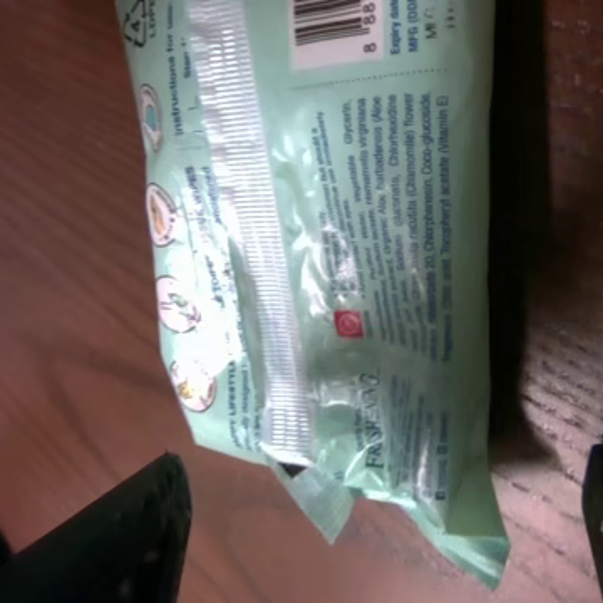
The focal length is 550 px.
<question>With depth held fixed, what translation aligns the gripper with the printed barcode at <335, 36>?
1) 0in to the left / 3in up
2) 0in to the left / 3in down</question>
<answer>1)</answer>
